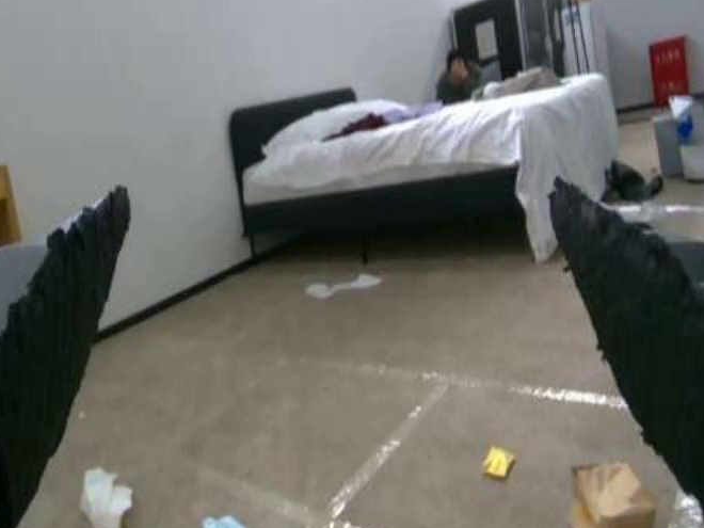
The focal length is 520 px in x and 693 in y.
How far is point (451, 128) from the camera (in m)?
2.50
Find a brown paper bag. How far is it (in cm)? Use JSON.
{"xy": [614, 508], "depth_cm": 83.4}
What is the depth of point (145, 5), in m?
3.15
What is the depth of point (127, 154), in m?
2.99
